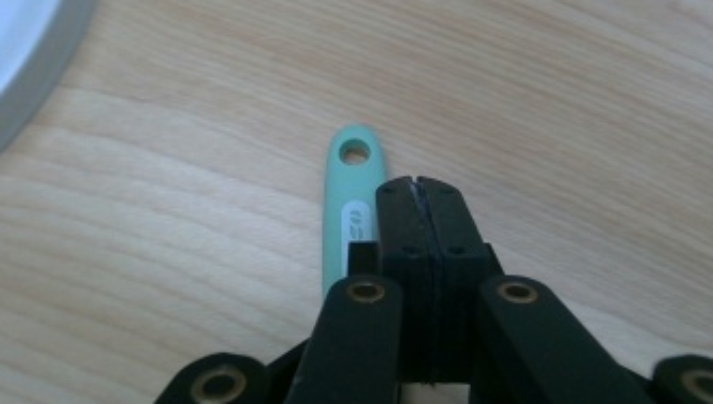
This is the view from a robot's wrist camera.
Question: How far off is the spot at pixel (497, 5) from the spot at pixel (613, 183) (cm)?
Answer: 6.5 centimetres

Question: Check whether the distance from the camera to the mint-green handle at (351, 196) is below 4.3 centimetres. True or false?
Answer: false

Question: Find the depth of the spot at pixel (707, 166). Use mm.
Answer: 120 millimetres

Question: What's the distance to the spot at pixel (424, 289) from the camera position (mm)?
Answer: 77 millimetres

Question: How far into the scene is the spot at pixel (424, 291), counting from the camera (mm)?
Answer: 77 millimetres

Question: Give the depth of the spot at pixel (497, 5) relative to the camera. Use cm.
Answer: 14.2 centimetres

